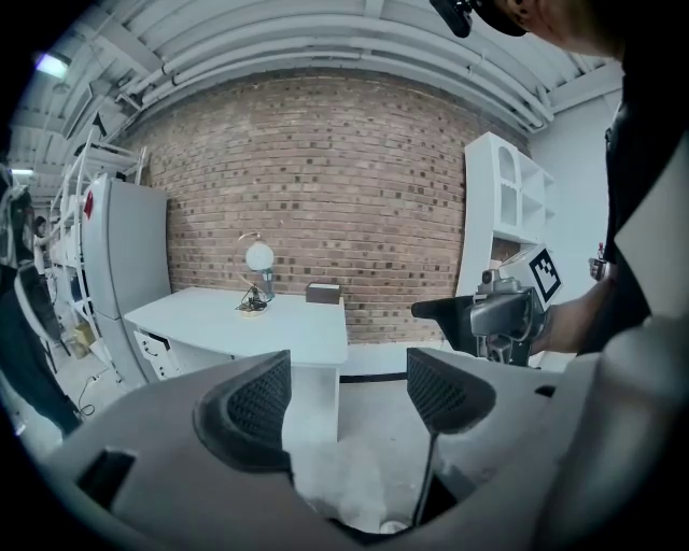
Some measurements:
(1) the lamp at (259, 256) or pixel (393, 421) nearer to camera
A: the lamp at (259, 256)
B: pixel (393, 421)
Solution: A: the lamp at (259, 256)
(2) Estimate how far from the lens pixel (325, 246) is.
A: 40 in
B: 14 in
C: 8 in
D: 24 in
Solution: A: 40 in
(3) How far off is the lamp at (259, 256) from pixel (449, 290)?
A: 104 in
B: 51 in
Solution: B: 51 in
